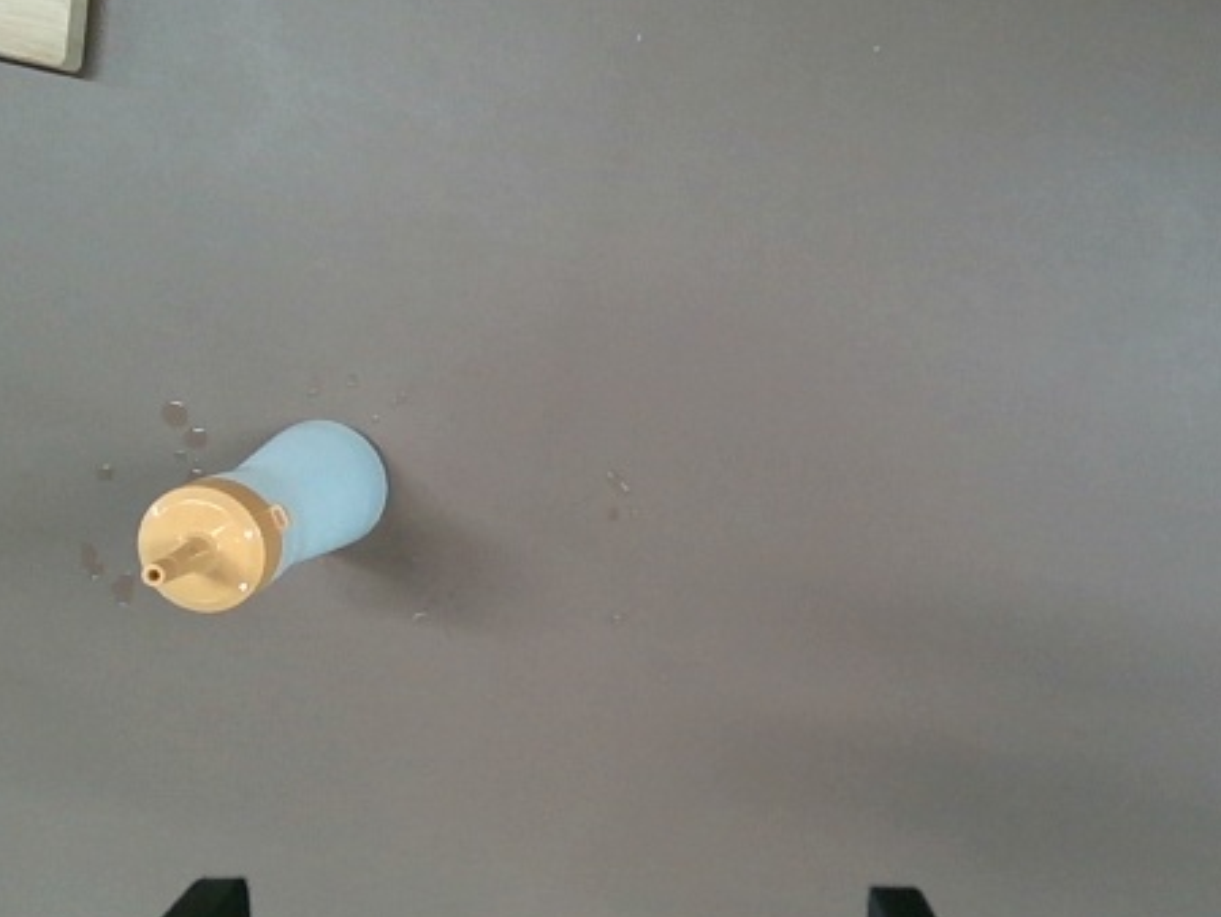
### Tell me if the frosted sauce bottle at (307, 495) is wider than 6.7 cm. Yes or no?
no

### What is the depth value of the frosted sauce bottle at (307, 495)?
~47.4 cm

